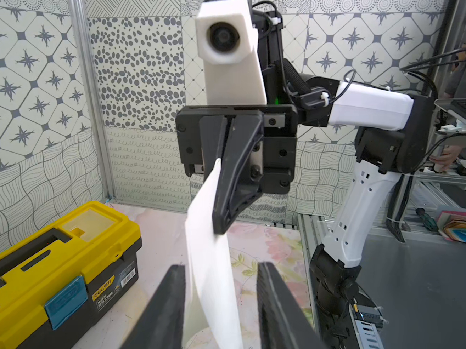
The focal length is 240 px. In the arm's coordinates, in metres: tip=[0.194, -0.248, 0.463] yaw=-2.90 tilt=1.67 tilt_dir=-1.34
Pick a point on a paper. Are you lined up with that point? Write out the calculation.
Paper: at (209, 266)
Spot straight below the gripper: (226, 341)
Gap right in the image: about -0.007 m
Gap up in the image: about 0.018 m
Image right, in the arm's axes = (cos(yaw), sin(yaw)) = (cos(-2.90), sin(-2.90)) = (-0.971, -0.239)
Image up, in the arm's axes = (-sin(yaw), cos(yaw)) = (0.239, -0.971)
Move = gap right * image right + gap up * image up = -0.007 * (-0.971, -0.239) + 0.018 * (0.239, -0.971) = (0.011, -0.016) m
Goal = tip + move = (0.194, -0.248) + (0.011, -0.016) = (0.205, -0.264) m
Length of the move = sqrt(0.011^2 + (-0.016)^2) = 0.019 m
Lined up (within 0.02 m)? 0.019 < 0.02, so yes
